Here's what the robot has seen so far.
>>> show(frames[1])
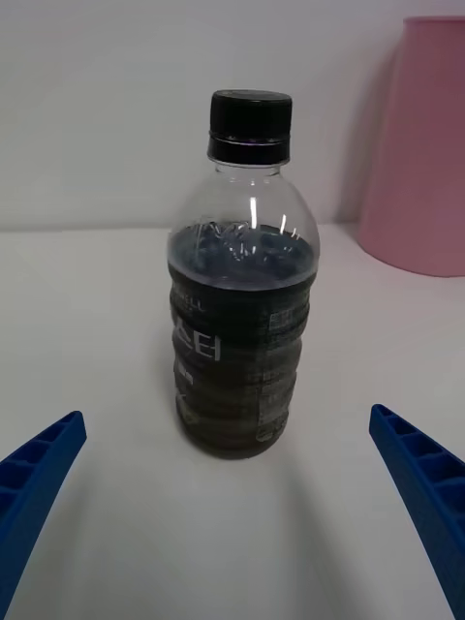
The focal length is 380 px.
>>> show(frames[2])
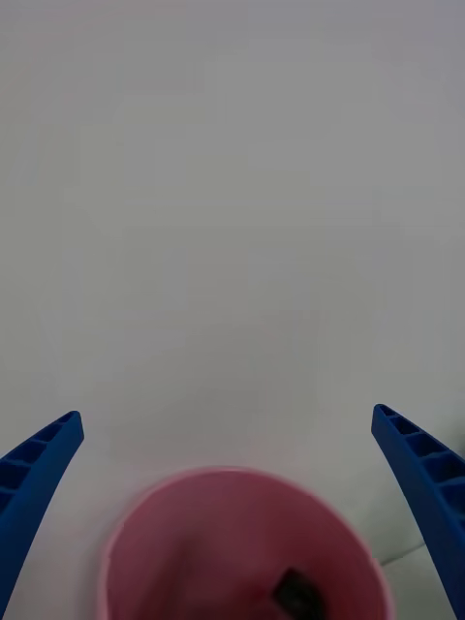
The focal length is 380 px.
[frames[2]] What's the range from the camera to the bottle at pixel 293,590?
Around 26.4cm.
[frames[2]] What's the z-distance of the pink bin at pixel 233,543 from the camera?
29.8cm, roughly.
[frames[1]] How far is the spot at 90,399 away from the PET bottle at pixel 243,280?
They're about 15.5cm apart.
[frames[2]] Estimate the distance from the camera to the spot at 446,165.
Roughly 31.2cm from the viewpoint.
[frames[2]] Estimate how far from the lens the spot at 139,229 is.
Around 21.7cm.
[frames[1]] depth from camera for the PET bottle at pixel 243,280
Roughly 14.8cm.
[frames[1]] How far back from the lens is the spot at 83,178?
Roughly 44.6cm.
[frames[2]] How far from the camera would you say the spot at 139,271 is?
Approximately 22.4cm.
